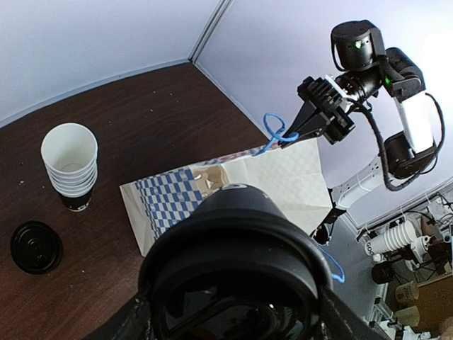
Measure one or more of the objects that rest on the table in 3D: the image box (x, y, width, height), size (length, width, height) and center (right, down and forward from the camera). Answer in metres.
- paper cup stack: [41, 123, 57, 89]; [0.088, 0.082, 0.193]; [-0.277, 0.015, 0.367] m

